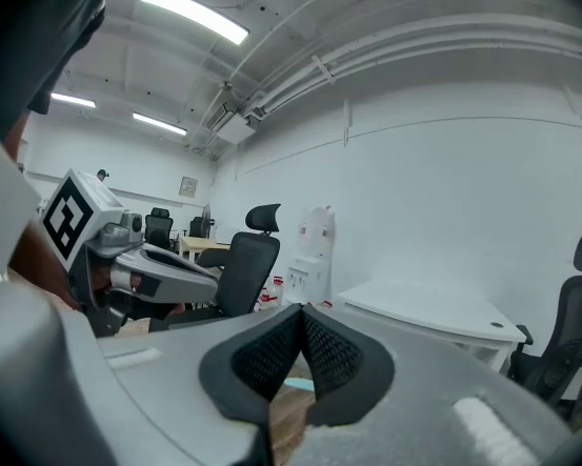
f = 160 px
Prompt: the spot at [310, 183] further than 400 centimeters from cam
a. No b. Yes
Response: a.

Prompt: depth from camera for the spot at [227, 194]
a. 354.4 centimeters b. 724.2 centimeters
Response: a.

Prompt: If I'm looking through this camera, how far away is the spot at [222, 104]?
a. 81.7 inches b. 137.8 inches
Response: a.

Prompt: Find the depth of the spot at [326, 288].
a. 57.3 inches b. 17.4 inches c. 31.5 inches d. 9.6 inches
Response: a.

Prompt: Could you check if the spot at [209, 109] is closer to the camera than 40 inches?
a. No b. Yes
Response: a.

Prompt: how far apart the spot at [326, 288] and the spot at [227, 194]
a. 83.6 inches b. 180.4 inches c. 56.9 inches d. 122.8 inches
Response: d.

